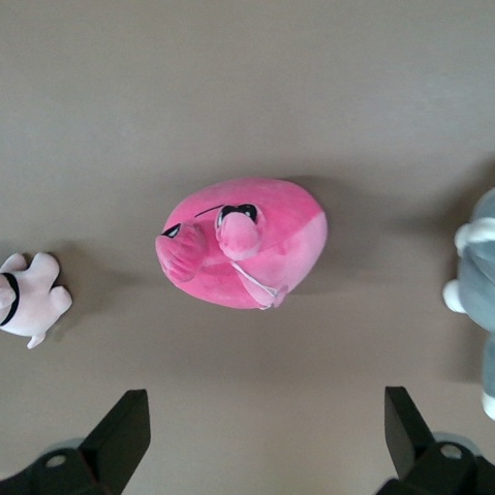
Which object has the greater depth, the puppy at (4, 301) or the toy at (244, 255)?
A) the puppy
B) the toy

A

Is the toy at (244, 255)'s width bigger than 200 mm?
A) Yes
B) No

B

